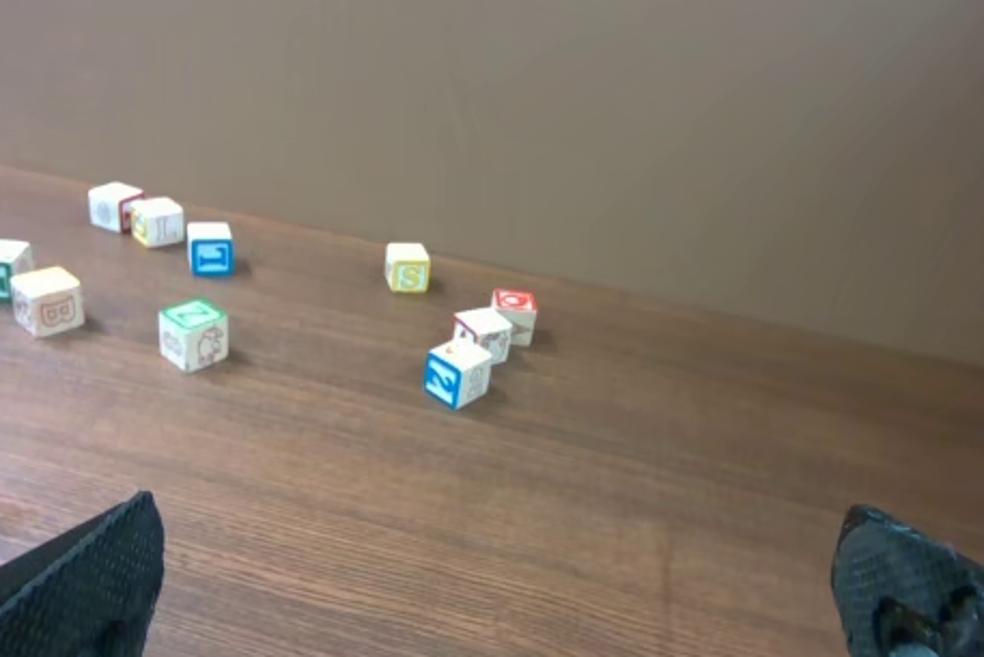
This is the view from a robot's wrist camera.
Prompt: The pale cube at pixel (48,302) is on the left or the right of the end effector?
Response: Left

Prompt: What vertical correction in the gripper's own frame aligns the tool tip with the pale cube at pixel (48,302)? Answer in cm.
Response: 11.7 cm down

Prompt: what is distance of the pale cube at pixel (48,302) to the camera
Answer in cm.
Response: 42.7 cm

